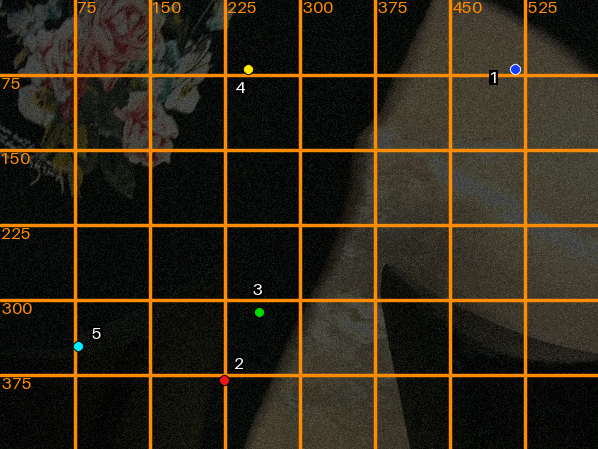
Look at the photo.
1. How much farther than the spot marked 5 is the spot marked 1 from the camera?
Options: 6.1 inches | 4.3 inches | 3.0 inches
4.3 inches
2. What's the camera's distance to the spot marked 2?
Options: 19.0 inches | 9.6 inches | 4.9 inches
9.6 inches
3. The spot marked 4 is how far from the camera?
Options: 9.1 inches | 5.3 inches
9.1 inches
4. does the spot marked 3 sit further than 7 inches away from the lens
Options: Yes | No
Yes
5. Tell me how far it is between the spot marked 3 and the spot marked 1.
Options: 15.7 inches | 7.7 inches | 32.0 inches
7.7 inches
